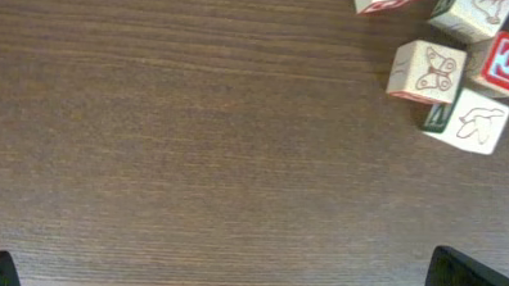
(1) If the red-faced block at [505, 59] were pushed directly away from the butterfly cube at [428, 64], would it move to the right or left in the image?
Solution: right
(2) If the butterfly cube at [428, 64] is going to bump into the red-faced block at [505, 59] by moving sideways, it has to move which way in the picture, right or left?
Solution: right
